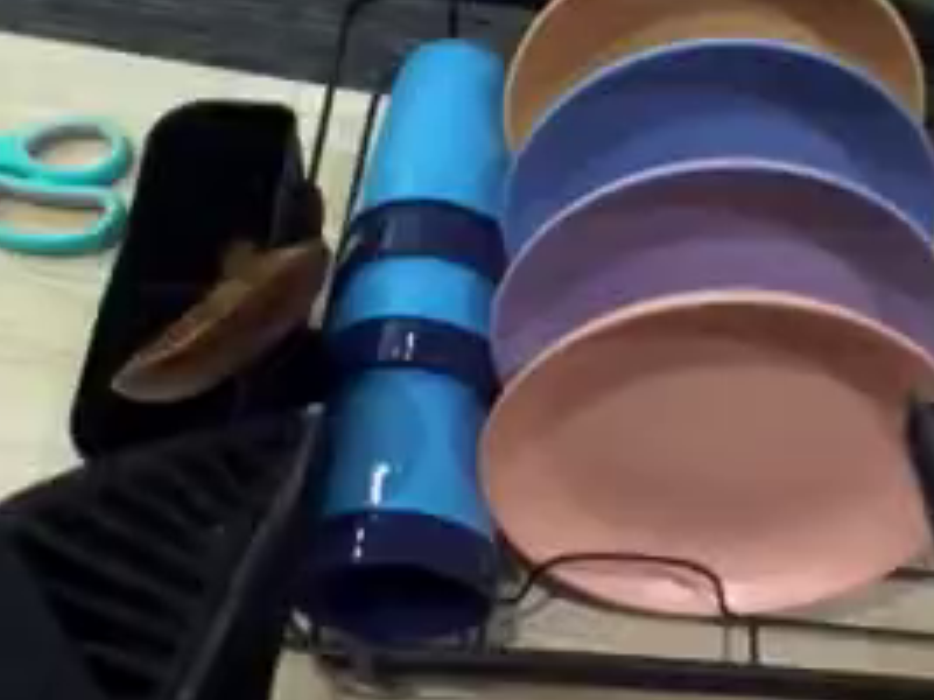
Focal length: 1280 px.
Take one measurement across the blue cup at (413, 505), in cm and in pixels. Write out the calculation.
True span ~ 10.7 cm
Opposite edges: (389, 643), (436, 374)
Apparent span = sqrt((436 - 389)**2 + (643 - 374)**2) = 273 px
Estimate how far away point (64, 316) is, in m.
0.58
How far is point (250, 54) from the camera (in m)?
1.87
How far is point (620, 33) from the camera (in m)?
0.53
